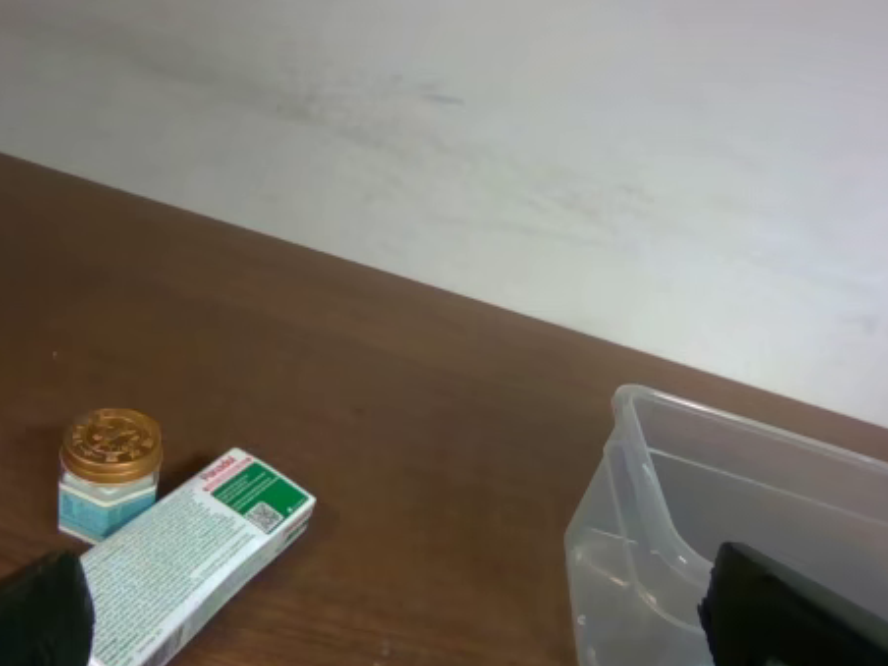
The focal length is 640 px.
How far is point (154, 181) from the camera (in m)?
0.625
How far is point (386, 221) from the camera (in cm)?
61.8
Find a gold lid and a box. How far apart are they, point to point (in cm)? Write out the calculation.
Gold lid: pixel (112, 441), depth ≈ 26.7 cm
Box: pixel (169, 568), depth ≈ 24.8 cm
Offset across the image ≈ 5.6 cm
Depth offset = 26.7 − 24.8 = 1.9 cm
Distance = √(offset across the image² + depth offset²) = √(5.6² + 1.9²) = 5.9 cm
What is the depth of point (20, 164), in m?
0.610
